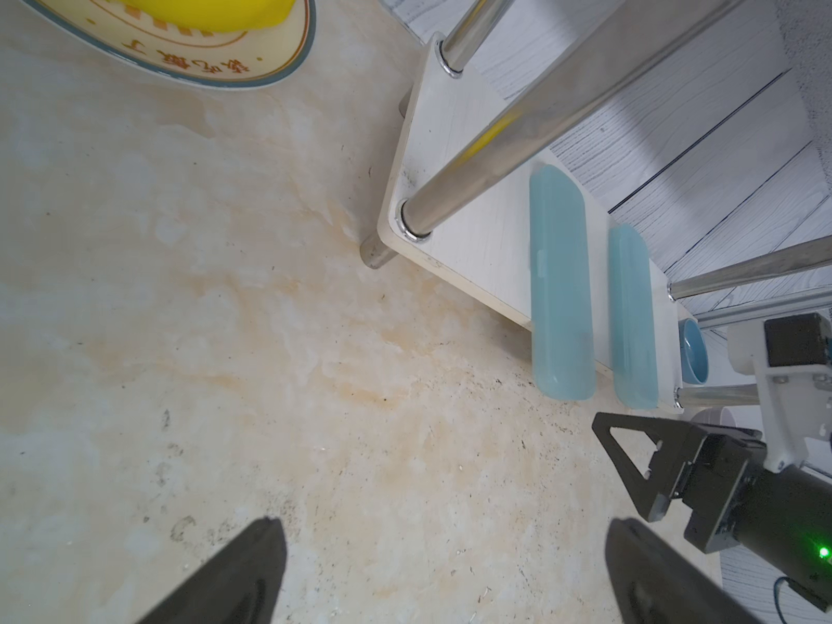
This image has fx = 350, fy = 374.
(1) In order to align with the plate located at (248, 59), should the arm translate left or right? Format: JSON
Solution: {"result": "left"}
(2) What vertical correction in the tool frame aligns the tool tip with the plate located at (248, 59) (centimetres)? Format: JSON Use signs: + is down.
Solution: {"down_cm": -13.6}
(3) Quick check: fingertips to the plate located at (248, 59), along the approach axis, how far (centimetres)? Format: JSON
Solution: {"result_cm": 23.3}
